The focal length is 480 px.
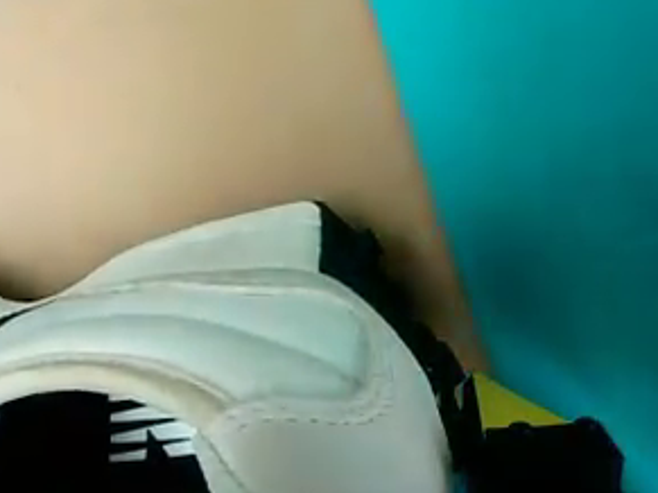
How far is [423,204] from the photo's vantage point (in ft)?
0.570

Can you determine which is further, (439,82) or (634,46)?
(439,82)

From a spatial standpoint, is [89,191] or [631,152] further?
[89,191]

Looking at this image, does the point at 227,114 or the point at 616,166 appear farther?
the point at 227,114

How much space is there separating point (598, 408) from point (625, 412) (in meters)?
0.013

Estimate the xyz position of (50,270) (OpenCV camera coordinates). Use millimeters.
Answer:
(-113, 12, 168)

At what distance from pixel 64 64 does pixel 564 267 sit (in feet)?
0.614

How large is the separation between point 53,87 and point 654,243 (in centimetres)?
20.0

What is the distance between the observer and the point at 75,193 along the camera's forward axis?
0.165 meters

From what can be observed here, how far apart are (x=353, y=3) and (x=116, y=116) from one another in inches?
3.92

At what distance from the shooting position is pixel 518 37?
0.263 feet

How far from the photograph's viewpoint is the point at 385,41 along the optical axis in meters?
0.164

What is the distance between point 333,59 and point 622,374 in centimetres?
14.0

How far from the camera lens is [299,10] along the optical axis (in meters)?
0.163

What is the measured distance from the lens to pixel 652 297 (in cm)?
6.8

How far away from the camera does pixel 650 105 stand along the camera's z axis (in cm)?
5.3

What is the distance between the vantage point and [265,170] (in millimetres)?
169

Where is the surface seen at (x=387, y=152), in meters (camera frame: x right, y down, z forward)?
(0.021, -0.034, 0.171)

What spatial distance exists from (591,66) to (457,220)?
0.313 feet

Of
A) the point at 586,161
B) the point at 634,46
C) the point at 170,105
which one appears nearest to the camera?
the point at 634,46

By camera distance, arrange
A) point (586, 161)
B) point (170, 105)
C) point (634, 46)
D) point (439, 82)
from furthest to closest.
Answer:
point (170, 105), point (439, 82), point (586, 161), point (634, 46)

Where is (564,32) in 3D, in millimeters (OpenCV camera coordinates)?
(38, -36, 66)

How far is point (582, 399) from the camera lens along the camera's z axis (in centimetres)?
10.8
